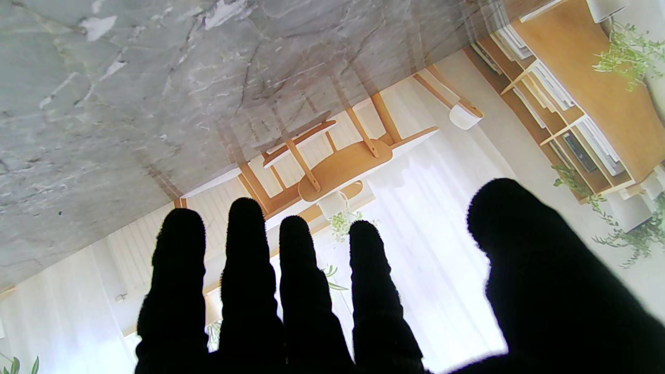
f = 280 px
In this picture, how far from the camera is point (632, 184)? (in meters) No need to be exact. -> 0.47
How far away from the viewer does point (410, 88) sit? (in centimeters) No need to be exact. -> 52
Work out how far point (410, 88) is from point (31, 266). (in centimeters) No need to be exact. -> 69
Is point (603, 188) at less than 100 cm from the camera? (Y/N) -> Y
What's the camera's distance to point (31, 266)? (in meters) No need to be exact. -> 0.44
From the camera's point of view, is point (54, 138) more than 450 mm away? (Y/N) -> N
